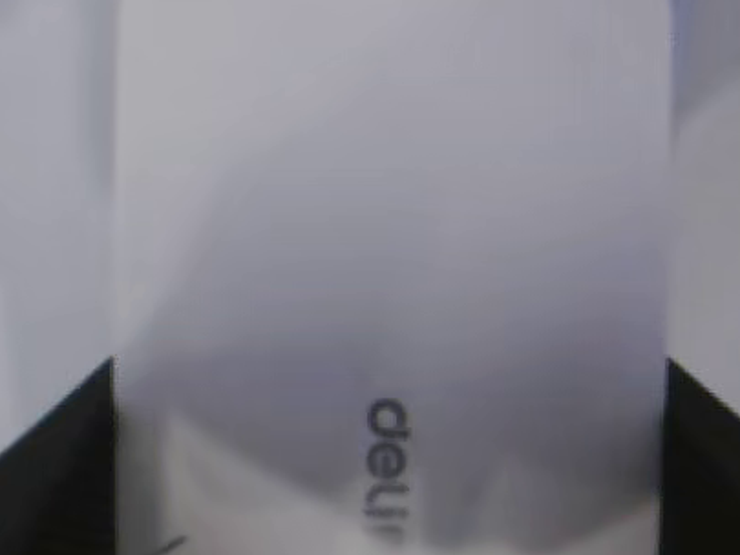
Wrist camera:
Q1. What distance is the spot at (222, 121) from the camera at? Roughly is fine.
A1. roughly 9cm

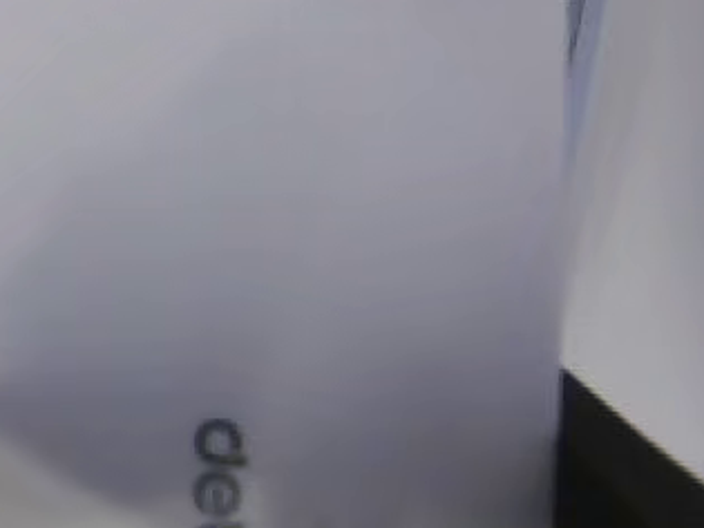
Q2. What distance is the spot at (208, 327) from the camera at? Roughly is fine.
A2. roughly 10cm

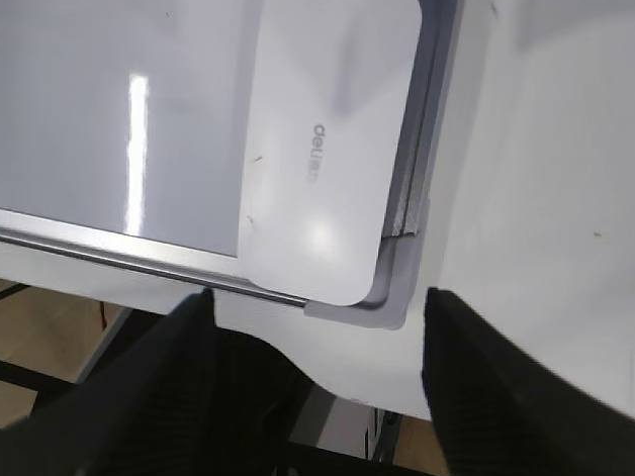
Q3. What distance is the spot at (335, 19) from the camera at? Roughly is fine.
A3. roughly 18cm

